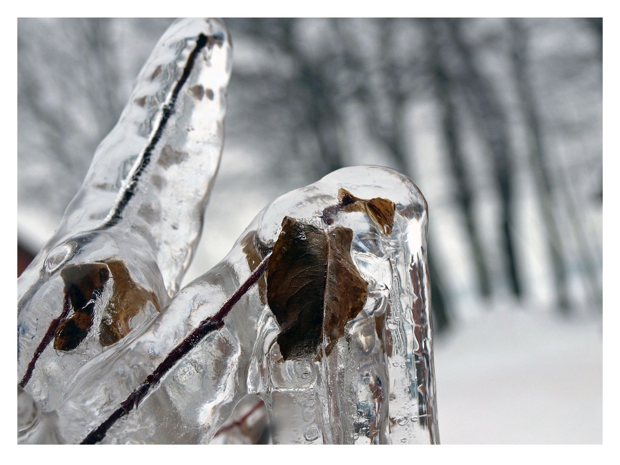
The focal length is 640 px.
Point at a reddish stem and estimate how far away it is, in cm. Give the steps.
Location: (177, 356)
Edges: (82, 443), (268, 261)
Size in pixels = √((268 − 82)² + (443 − 261)²) = 260 px
Physical size ≈ 7.0 cm
Distance from the camera = focal length × physical size / size in pixels = 640 × 7.0 / 260 = 17.2 cm
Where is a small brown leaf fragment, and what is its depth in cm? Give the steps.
Location: (312, 288)
Edges: (310, 359), (315, 227)
Size in pixels = √((315 − 310)² + (359 − 227)²) = 132 px
Physical size ≈ 3.6 cm
Distance from the camera = focal length × physical size / size in pixels = 640 × 3.6 / 132 = 17.5 cm
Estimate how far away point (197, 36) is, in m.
0.239
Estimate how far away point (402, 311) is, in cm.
18.6
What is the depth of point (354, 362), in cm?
17.8
